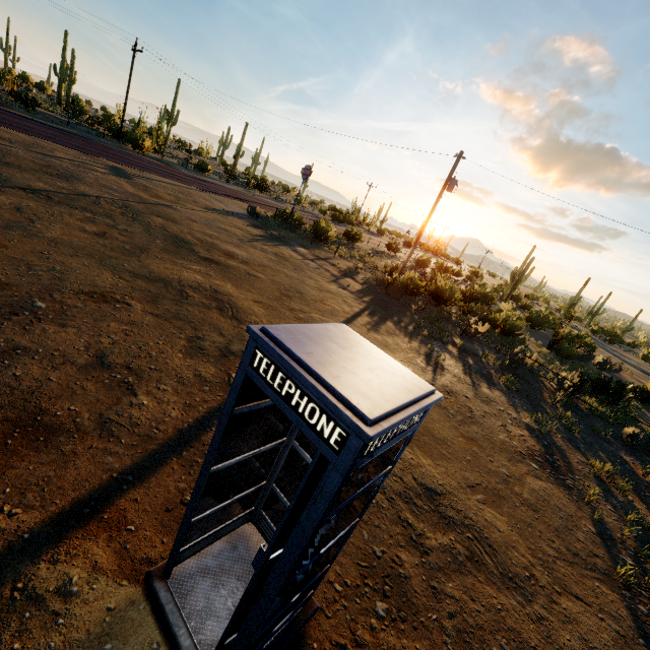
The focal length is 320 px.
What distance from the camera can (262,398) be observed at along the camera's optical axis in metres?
2.54

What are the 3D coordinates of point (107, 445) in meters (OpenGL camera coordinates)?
(-2.64, -1.46, -3.94)

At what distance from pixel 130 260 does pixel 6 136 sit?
1290 cm

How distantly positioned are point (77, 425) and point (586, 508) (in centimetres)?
965

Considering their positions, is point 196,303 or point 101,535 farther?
point 196,303

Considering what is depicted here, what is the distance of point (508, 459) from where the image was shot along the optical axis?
755 centimetres

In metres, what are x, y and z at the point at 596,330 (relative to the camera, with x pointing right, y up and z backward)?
(51.41, -1.06, -61.50)

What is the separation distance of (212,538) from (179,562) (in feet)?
1.08

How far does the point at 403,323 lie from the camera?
14.5 m

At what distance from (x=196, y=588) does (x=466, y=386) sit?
970 cm

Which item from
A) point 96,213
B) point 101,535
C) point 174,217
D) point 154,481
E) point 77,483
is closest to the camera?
point 101,535

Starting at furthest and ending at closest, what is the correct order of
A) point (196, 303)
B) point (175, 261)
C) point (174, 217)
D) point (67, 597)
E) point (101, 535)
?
point (174, 217) → point (175, 261) → point (196, 303) → point (101, 535) → point (67, 597)

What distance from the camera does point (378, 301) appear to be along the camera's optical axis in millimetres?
16312

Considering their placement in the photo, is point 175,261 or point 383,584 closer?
point 383,584

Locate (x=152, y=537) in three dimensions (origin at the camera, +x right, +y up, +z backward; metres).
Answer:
(-1.71, -2.12, -3.24)

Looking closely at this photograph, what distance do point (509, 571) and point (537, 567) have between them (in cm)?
70

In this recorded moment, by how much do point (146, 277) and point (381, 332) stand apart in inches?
306

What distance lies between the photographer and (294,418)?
1852 mm

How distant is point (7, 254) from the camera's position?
6820mm

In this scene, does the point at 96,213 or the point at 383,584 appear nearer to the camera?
the point at 383,584

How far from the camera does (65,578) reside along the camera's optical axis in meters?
2.70

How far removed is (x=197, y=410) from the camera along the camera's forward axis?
4996 mm

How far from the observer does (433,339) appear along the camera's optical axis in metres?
14.1
